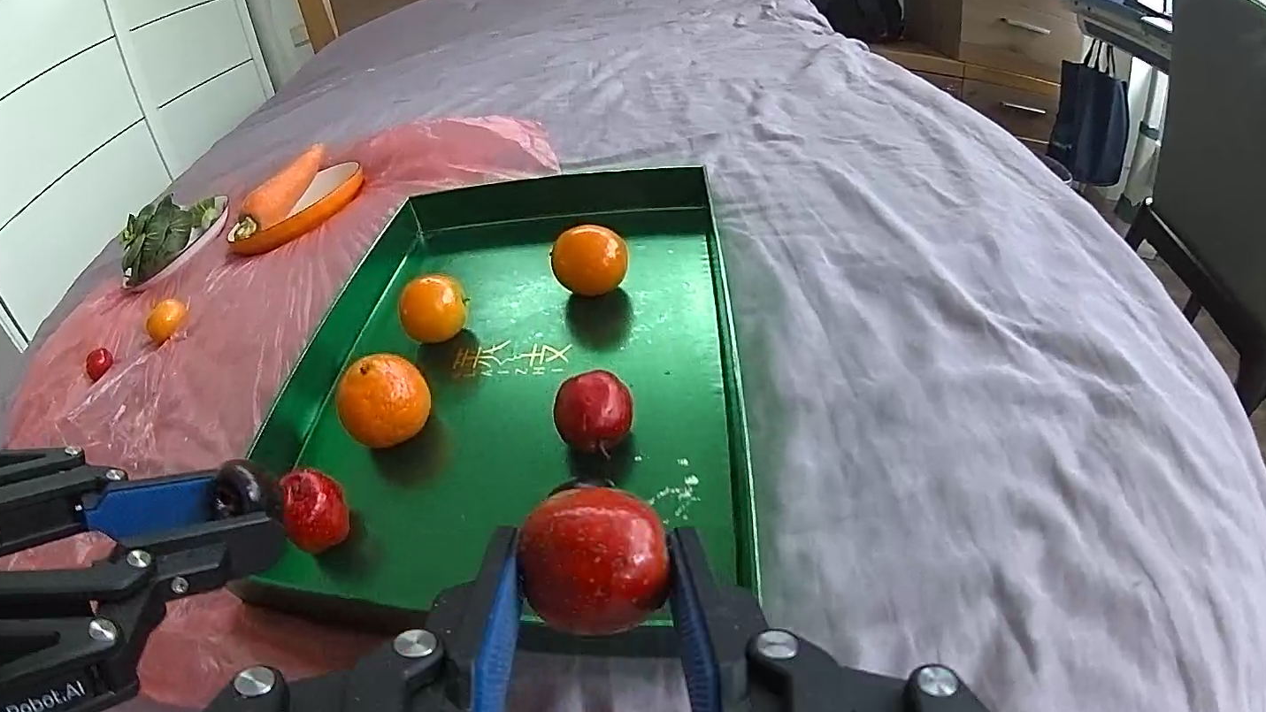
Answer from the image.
Which is the far one, the red apple or the bed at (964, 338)? -> the bed
Quick check: width of the red apple? -> 3.1cm
depth of the green tray -> 22.0cm
